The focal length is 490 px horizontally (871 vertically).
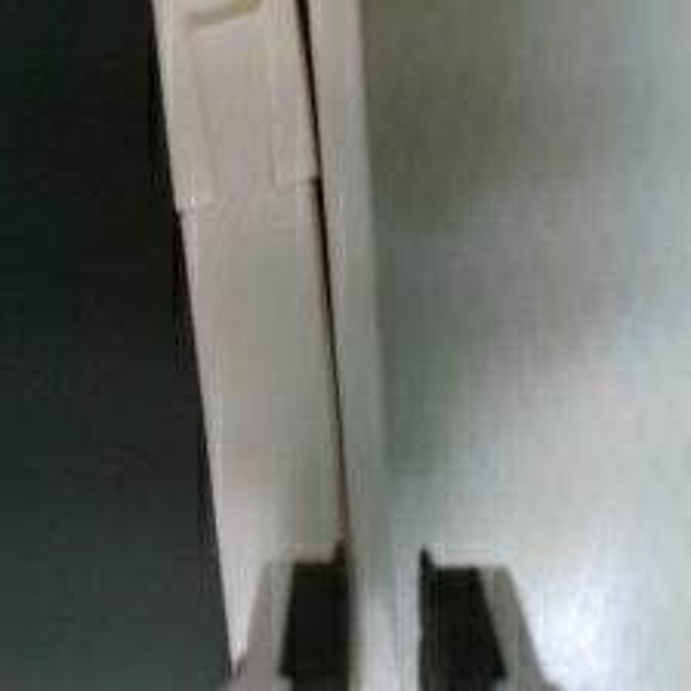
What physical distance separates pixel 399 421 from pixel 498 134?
4.3cm

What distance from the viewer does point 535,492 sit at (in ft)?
0.357

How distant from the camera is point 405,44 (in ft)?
0.325

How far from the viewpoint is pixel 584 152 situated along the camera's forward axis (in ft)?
0.335

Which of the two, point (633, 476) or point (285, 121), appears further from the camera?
point (633, 476)

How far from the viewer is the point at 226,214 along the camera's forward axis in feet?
0.244

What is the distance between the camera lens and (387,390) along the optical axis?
0.270 feet

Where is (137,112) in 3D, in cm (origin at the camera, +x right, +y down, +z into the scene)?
(-4.4, -2.7, 10.1)

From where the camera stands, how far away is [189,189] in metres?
0.074

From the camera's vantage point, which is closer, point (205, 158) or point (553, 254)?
point (205, 158)

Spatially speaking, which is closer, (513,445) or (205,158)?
(205,158)

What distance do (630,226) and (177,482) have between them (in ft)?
0.339

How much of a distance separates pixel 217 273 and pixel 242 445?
16 mm

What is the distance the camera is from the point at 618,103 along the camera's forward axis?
101 millimetres

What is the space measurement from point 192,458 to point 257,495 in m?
0.051

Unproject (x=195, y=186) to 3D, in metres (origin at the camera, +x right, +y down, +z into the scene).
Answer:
(-0.023, -0.013, 0.074)

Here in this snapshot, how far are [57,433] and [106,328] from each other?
18 mm

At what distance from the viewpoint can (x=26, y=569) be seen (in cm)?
11.1

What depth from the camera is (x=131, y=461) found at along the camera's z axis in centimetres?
10.9

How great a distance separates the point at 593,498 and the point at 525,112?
1.99 inches

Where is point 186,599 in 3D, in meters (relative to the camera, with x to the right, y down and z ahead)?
(-0.038, 0.034, 0.112)
